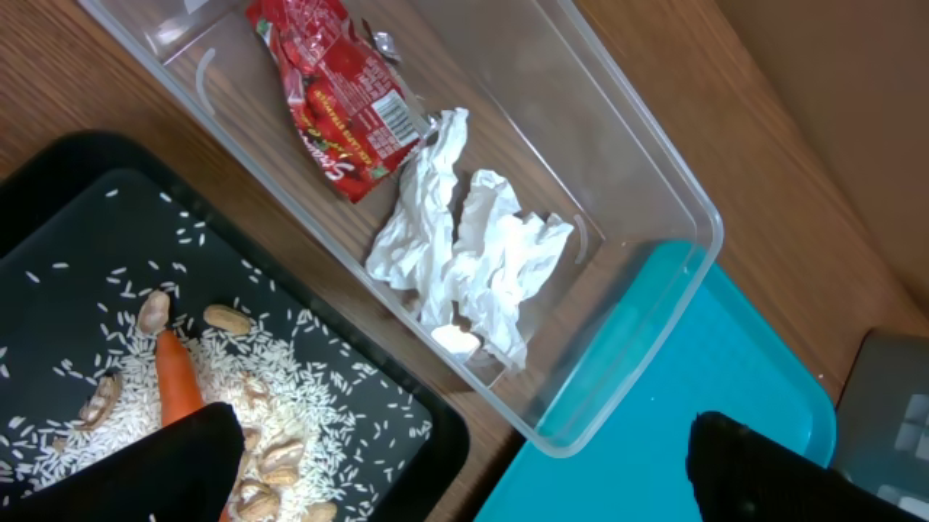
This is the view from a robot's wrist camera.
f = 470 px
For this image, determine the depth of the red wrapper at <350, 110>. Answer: 28.1cm
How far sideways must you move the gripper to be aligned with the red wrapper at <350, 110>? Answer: left by 6.9cm
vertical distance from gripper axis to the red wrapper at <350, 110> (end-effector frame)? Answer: up by 3.0cm
